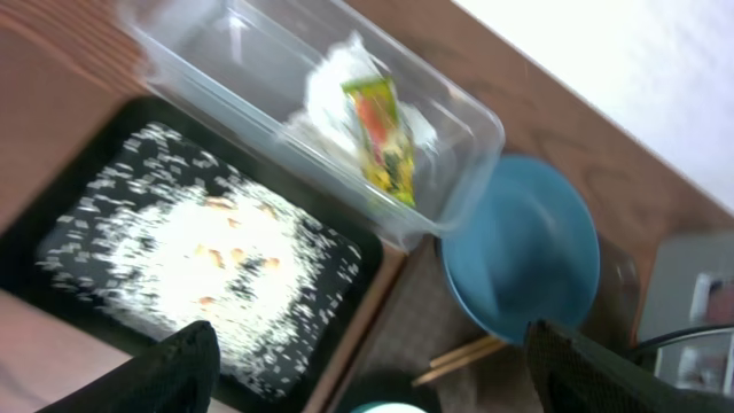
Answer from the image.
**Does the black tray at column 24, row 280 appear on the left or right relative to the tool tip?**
Left.

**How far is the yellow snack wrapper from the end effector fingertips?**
30.3 cm.

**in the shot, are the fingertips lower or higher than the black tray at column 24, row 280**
Lower.

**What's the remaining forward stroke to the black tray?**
17.4 cm.

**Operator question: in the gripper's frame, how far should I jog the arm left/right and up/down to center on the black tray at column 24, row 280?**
28.4 cm left and 11.5 cm down.

